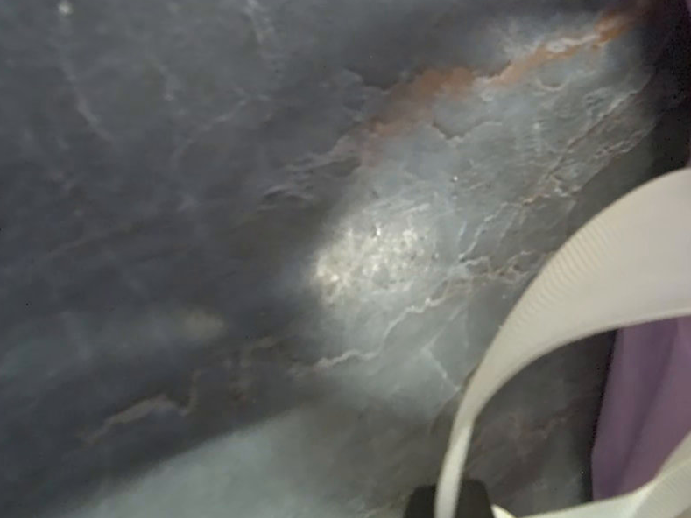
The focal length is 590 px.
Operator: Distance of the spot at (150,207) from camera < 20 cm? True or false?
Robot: true
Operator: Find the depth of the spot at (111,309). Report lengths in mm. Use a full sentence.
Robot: From the lens, the spot at (111,309) is about 93 mm away.
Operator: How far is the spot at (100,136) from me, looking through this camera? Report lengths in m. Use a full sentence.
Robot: Measured from the camera, the spot at (100,136) is 0.082 m away.
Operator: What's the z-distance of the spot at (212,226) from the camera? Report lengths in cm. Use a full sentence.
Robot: Seen from the camera, the spot at (212,226) lies at a depth of 9.4 cm.
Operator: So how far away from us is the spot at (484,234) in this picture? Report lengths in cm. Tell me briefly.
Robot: The depth of the spot at (484,234) is 11.9 cm.
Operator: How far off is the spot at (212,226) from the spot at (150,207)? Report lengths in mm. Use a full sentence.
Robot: A straight line from the spot at (150,207) to the spot at (212,226) would be 9 mm long.
